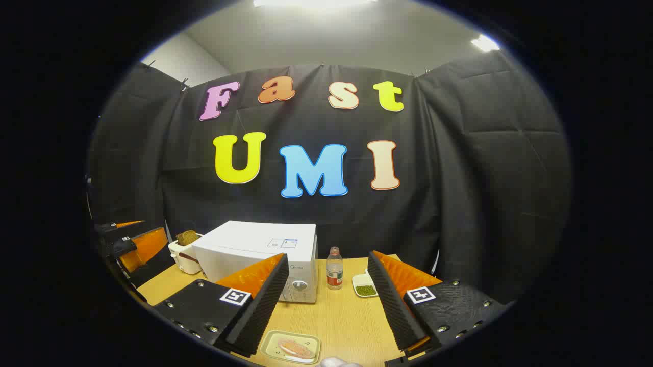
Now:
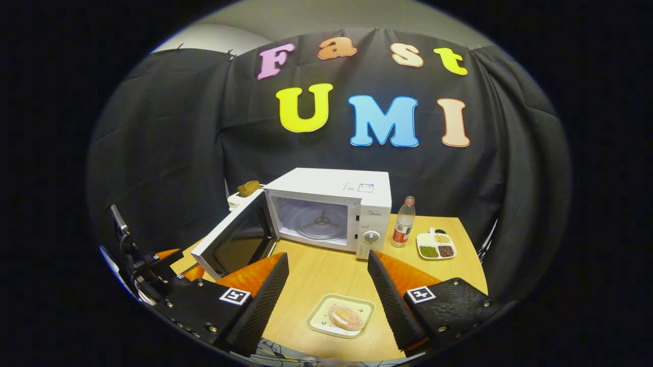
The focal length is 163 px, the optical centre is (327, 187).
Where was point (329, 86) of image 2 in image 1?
[263, 135]
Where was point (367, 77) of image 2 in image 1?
[301, 124]
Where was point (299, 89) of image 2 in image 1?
[234, 137]
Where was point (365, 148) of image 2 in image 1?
[295, 199]
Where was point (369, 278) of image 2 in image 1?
[309, 323]
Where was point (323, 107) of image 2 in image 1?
[255, 158]
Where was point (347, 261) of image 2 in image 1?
[285, 304]
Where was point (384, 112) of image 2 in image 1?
[314, 162]
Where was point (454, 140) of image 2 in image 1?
[383, 184]
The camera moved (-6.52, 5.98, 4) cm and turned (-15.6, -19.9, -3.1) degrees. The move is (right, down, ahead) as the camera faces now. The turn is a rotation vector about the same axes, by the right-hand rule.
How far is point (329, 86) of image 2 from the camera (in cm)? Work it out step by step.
Same point in image 1: (263, 135)
Lens distortion: too large to triangulate
Depth by eye ≈ 70.9 cm
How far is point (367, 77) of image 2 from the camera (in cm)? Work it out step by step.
Same point in image 1: (301, 124)
Lens distortion: too large to triangulate
Depth by eye ≈ 64.4 cm
